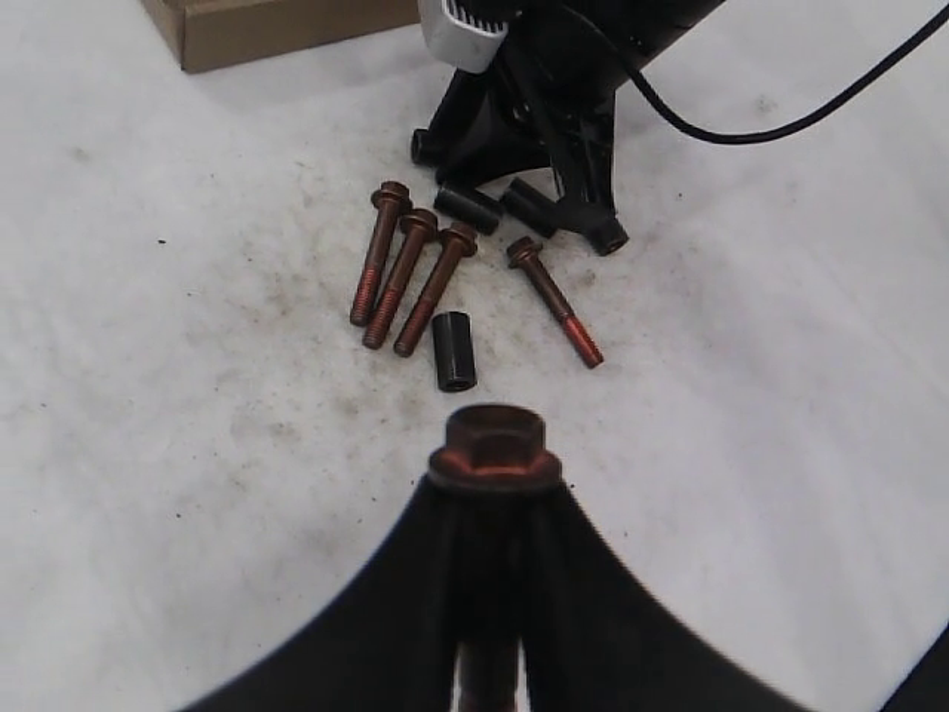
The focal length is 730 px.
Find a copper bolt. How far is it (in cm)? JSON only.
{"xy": [525, 251], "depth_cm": 36.5}
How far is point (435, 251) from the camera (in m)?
0.364
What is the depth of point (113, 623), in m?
0.255
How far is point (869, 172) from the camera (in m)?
0.502
